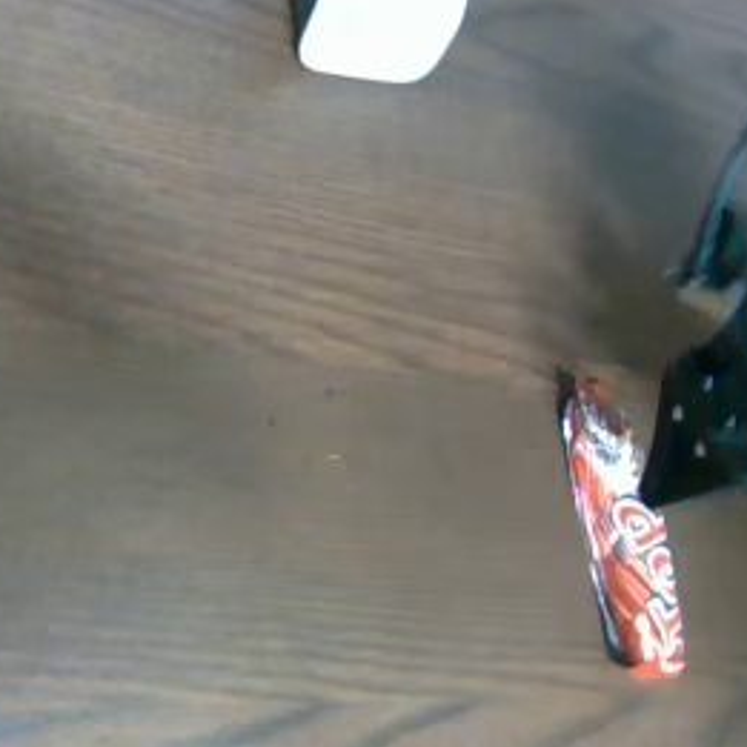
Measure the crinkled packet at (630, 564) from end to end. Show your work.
Real size ≈ 17.8 cm
Edges: (589, 378), (656, 680)
Size in pixels = √((656 - 589)² + (680 - 378)²) = 309 px
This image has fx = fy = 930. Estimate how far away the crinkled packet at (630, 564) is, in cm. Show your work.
Depth = focal length × real size / size in pixels = 930 × 17.8 / 309 = 53.6 cm
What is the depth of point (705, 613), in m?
0.551
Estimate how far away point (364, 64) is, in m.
0.545
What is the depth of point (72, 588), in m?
0.435
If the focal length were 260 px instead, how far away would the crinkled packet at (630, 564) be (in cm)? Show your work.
Depth = focal length × real size / size in pixels = 260 × 17.8 / 309 = 15.0 cm
